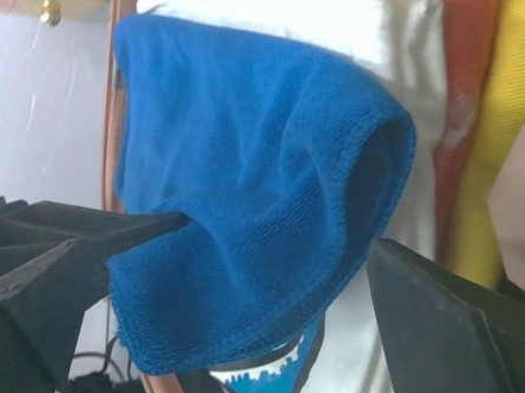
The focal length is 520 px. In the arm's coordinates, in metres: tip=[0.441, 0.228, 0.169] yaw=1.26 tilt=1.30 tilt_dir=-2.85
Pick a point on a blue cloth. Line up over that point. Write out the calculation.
Blue cloth: at (268, 138)
Going straight down, the gripper lands at: (317, 244)
Offset right in the image ≈ -0.042 m
Offset up in the image ≈ 0.038 m
Image right, in the arm's axes = (cos(yaw), sin(yaw)) = (cos(1.26), sin(1.26)) = (0.306, 0.952)
Image up, in the arm's axes = (-sin(yaw), cos(yaw)) = (-0.952, 0.306)
Move = offset right × image right + offset up × image up = -0.042 × (0.306, 0.952) + 0.038 × (-0.952, 0.306) = (-0.049, -0.028) m
Target = tip + move = (0.441, 0.228) + (-0.049, -0.028) = (0.392, 0.200) m
Distance to move = √((-0.049)² + (-0.028)²) = 0.056 m
Already lined up (within 0.02 m)? 0.056 ≥ 0.02, so no
